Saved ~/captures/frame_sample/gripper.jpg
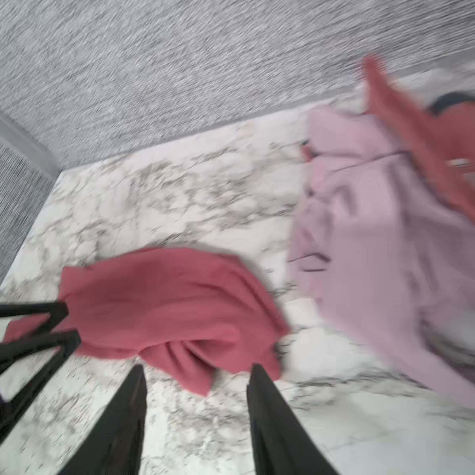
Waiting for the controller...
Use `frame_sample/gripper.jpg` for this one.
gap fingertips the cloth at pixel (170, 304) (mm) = 260
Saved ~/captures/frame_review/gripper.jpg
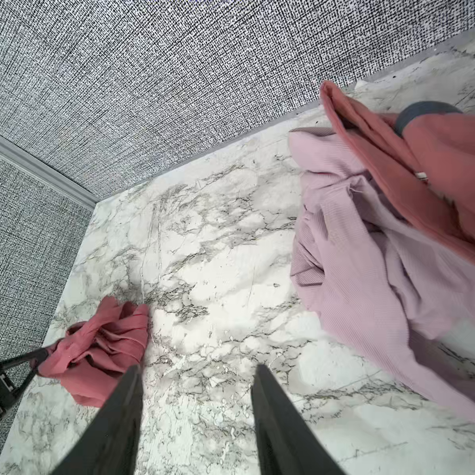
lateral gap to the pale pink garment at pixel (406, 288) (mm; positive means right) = 162
